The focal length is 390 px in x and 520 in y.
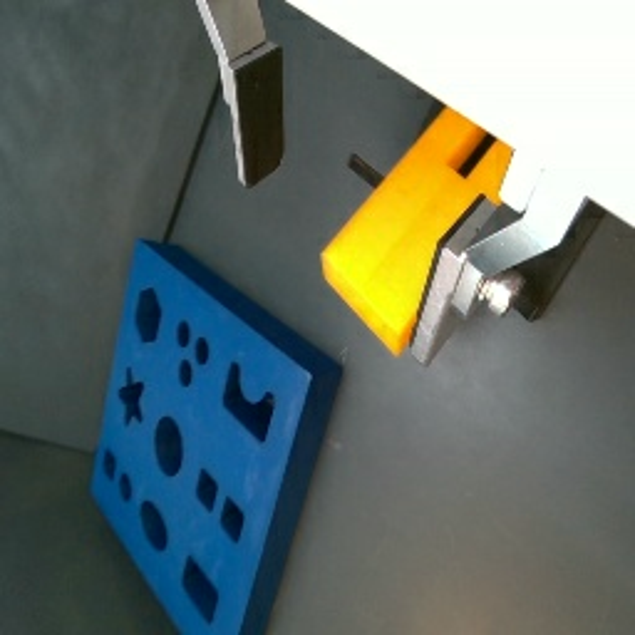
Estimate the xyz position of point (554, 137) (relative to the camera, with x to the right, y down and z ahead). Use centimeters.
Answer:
(4.1, -2.3, 6.5)

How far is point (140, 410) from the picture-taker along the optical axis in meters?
0.415

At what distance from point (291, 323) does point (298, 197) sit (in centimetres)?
8.4

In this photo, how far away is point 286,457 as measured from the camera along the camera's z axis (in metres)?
0.291

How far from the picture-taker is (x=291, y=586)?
1.149 feet

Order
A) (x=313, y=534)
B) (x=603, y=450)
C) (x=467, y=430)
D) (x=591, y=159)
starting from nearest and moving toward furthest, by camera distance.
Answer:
(x=591, y=159) → (x=603, y=450) → (x=467, y=430) → (x=313, y=534)

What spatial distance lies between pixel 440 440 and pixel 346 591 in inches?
5.07

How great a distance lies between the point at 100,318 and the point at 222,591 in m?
0.276

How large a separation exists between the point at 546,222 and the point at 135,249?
1.263 feet

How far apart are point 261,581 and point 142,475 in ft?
0.494

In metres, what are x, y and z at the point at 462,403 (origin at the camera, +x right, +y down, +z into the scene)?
(0.106, 0.044, 0.270)

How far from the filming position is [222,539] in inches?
12.89

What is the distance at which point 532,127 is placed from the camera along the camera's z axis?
0.220 ft

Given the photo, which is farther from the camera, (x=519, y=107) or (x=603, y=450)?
(x=603, y=450)

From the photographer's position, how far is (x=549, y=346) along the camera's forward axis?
24.2cm

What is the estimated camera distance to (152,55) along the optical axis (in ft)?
1.208

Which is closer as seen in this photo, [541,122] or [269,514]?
[541,122]

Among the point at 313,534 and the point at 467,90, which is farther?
the point at 313,534

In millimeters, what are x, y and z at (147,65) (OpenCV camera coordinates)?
(-156, -184, 371)

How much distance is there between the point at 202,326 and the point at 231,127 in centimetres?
15.7

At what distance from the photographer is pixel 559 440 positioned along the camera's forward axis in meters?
0.239

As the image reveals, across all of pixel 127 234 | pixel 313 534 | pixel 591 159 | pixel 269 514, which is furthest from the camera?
pixel 127 234

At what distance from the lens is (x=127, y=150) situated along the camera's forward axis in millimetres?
395
